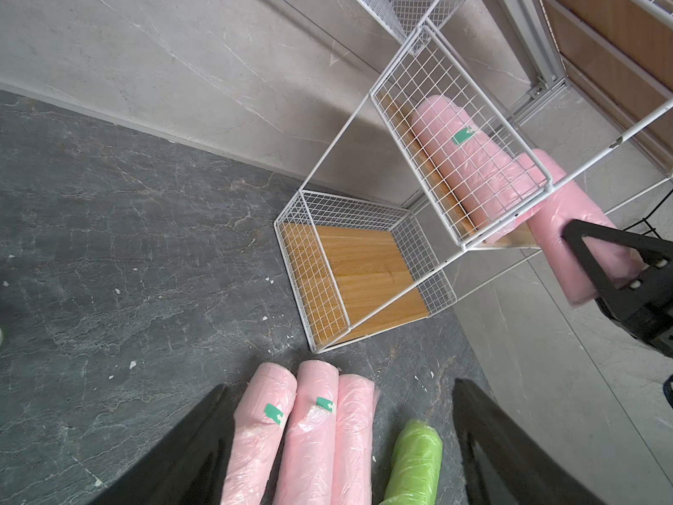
Of the green roll at (411, 488) and the longer pink roll at (355, 390), the fingers are closer to the longer pink roll.
